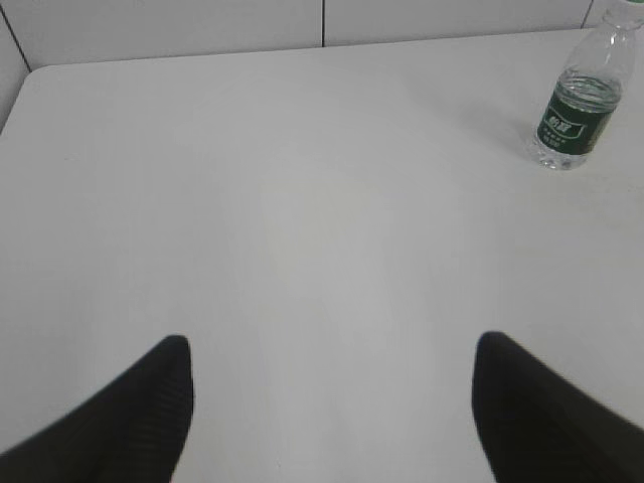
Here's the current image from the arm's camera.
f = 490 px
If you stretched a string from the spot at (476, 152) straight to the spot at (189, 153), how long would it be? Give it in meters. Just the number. 0.317
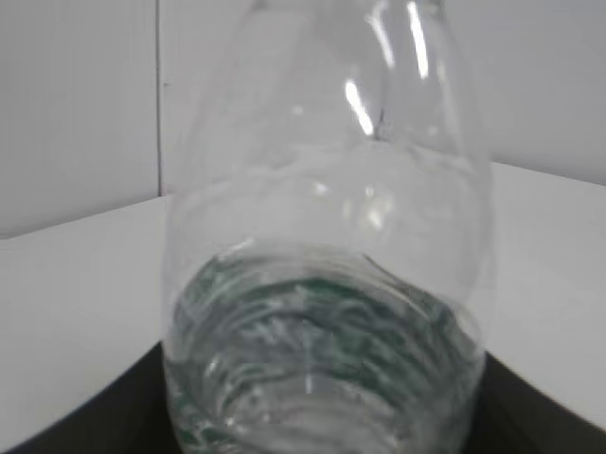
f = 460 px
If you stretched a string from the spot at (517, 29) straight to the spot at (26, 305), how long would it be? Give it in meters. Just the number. 0.573
